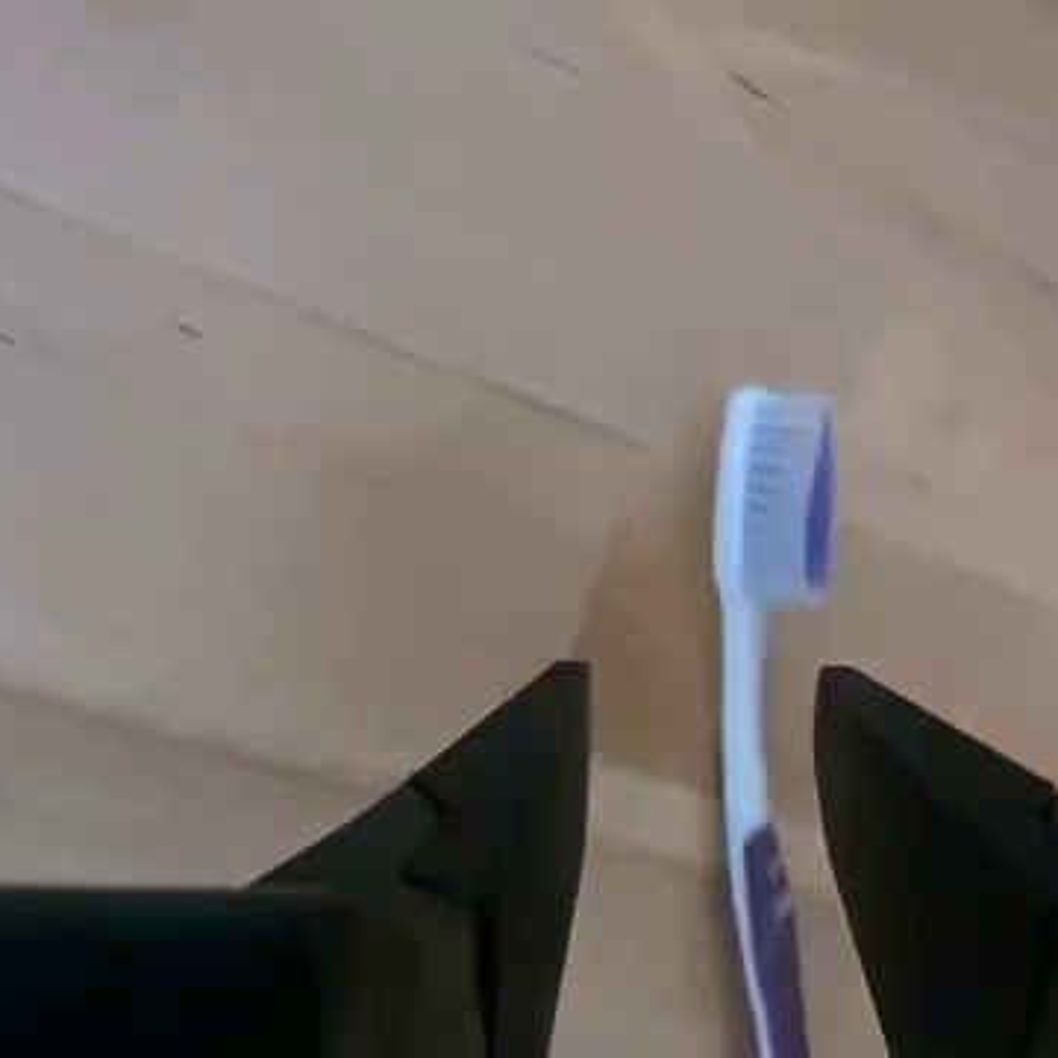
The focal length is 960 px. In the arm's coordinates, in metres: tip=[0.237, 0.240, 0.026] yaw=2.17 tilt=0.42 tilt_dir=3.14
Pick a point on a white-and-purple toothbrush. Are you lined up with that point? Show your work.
White-and-purple toothbrush: pixel (756, 621)
Spot straight below the gripper: (621, 663)
Offset right in the picture ≈ 0.021 m
Offset up in the picture ≈ 0.005 m
Picture right, in the arm's axes = (cos(yaw), sin(yaw)) = (cos(2.17), sin(2.17)) = (-0.564, 0.826)
Picture up, in the arm's axes = (-sin(yaw), cos(yaw)) = (-0.826, -0.564)
Move = offset right × picture right + offset up × picture up = 0.021 × (-0.564, 0.826) + 0.005 × (-0.826, -0.564) = (-0.016, 0.015) m
New position = tip + move = (0.237, 0.240) + (-0.016, 0.015) = (0.221, 0.255) m
Distance to move = √((-0.016)² + 0.015²) = 0.022 m
Lined up (within 0.02 m)? 0.022 ≥ 0.02, so no
